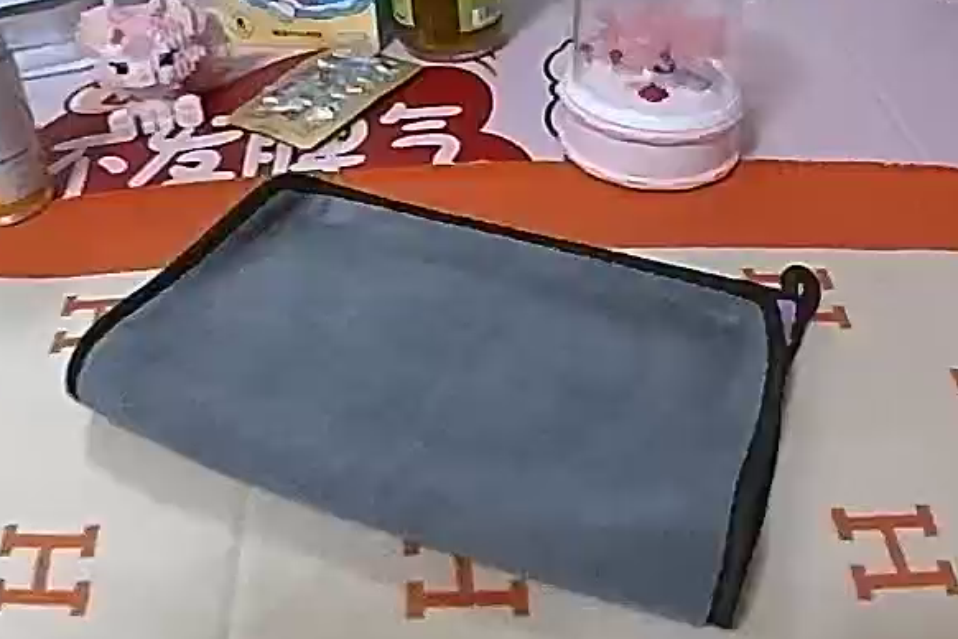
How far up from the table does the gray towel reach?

It's 1 in tall.

